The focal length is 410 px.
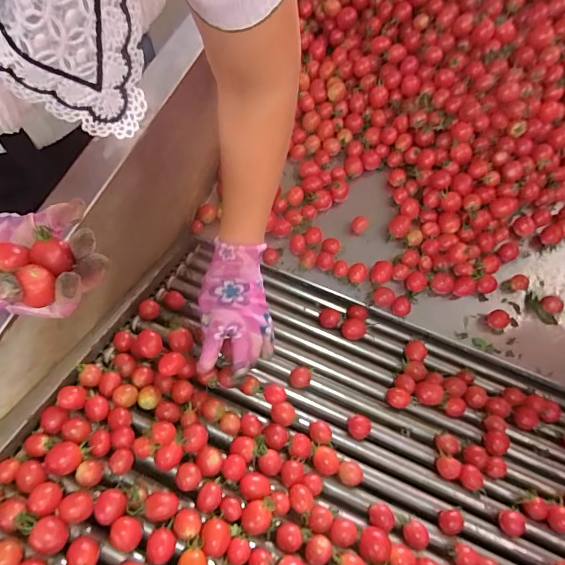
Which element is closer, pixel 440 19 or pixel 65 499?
pixel 65 499

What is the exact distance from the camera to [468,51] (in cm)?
71.1

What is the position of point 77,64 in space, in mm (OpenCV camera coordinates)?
(-114, -119, 227)

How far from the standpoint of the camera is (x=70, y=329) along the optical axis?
1.393 feet

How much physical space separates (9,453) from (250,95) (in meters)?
0.418

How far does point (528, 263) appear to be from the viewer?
684 mm

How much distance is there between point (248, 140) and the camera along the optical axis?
1.304 ft

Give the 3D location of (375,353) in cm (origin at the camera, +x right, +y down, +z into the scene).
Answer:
(13.8, 10.9, 62.0)

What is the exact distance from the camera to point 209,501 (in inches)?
15.37

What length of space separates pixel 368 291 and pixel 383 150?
242mm

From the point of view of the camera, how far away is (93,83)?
0.242m

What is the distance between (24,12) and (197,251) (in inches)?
19.47

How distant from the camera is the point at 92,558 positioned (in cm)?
33.0

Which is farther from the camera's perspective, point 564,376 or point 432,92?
point 432,92

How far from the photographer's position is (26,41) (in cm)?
20.5

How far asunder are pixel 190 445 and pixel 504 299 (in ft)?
1.707

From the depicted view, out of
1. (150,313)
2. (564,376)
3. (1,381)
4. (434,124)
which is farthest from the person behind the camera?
(434,124)

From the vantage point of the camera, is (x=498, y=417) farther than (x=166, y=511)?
Yes

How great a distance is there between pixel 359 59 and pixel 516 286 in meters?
0.448

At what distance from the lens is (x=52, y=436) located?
401 mm

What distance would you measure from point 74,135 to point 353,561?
0.546 m

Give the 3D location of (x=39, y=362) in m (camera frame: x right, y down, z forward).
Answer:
(-0.252, 0.083, 0.393)

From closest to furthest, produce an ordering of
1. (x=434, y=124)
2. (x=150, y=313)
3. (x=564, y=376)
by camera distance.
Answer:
(x=150, y=313) → (x=564, y=376) → (x=434, y=124)
